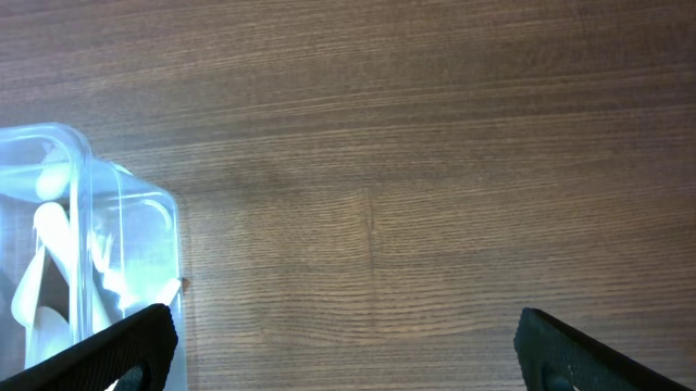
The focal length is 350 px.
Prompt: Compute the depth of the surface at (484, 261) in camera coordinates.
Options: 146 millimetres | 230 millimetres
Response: 230 millimetres

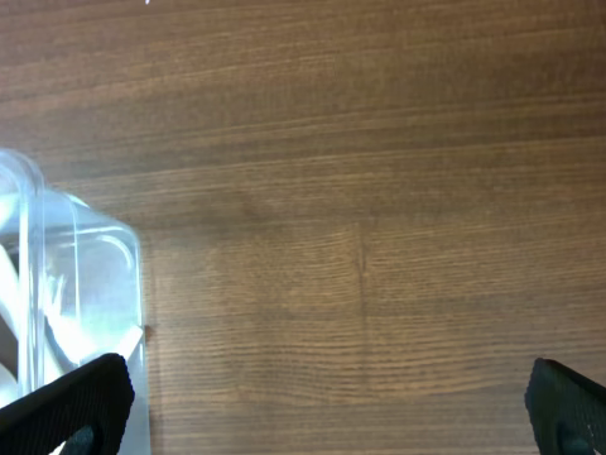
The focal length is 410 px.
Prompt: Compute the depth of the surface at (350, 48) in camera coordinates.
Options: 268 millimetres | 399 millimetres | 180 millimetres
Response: 268 millimetres

